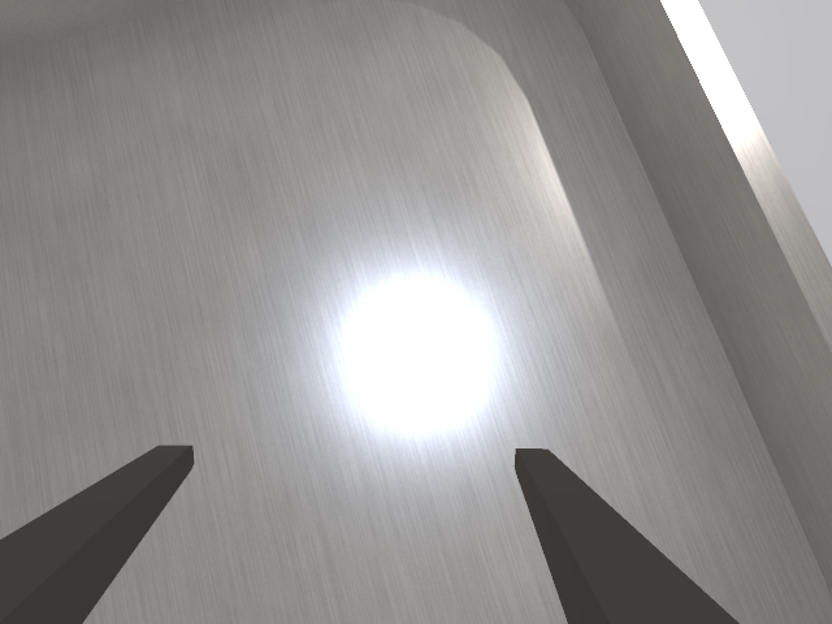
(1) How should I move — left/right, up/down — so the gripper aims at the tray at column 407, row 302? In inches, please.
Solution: Right by 0.4 in; up by 0.9 in
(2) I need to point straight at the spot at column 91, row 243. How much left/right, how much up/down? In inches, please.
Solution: Left by 3.4 in; up by 1.5 in
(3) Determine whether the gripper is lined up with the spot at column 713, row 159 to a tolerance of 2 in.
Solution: No
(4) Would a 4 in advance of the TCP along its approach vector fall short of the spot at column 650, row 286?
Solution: No
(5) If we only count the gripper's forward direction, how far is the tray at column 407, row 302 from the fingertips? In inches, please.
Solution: Roughly 1.9 in
